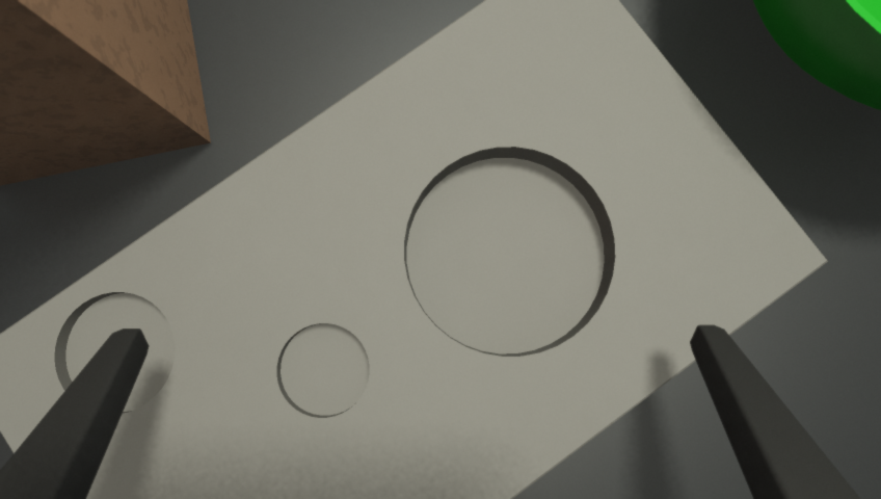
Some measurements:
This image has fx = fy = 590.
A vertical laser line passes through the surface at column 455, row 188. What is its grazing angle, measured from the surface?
90°
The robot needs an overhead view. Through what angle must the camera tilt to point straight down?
7°
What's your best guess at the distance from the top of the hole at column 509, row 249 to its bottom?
1.0 centimetres
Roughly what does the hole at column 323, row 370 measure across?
2.1 centimetres
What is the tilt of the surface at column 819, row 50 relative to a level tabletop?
73°
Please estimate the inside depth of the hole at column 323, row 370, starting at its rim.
0.3 centimetres
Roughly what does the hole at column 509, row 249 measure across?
4.8 centimetres
